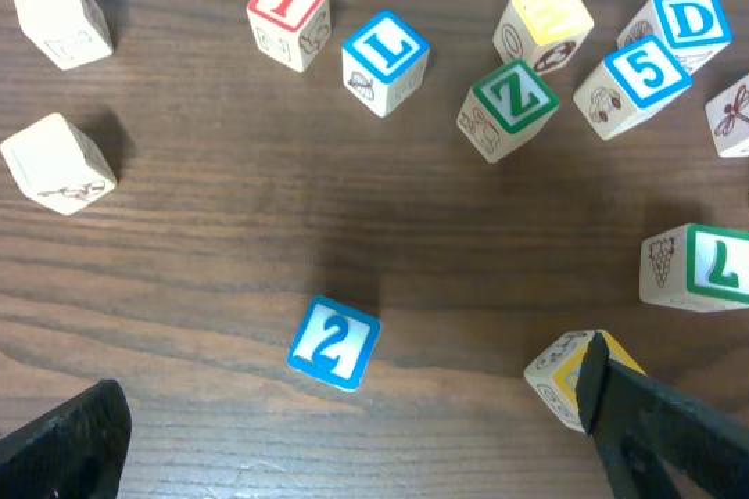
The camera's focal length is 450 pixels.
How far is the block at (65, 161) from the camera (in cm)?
19.7
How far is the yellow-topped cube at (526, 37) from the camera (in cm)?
21.5
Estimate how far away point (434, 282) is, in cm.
21.3
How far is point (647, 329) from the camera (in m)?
0.207
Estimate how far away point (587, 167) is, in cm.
22.6
